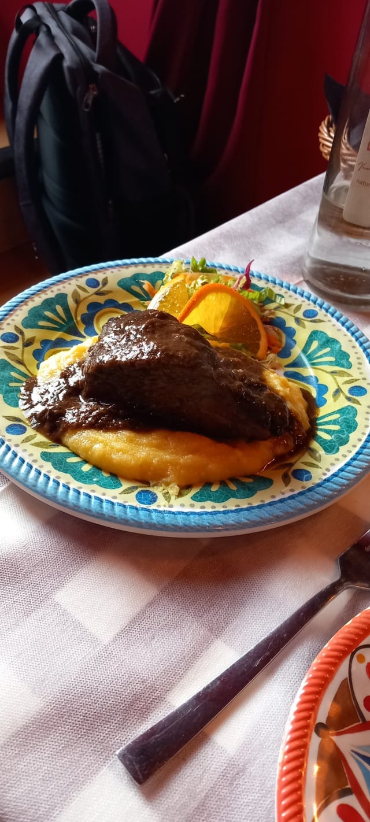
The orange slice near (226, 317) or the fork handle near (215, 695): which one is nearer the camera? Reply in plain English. The nearer one is the fork handle.
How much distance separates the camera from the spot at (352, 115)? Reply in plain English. Approximately 53.9 cm.
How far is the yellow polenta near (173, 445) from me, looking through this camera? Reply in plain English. Approximately 44.2 cm.
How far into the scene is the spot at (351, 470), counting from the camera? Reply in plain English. Maybe 43.0 cm.
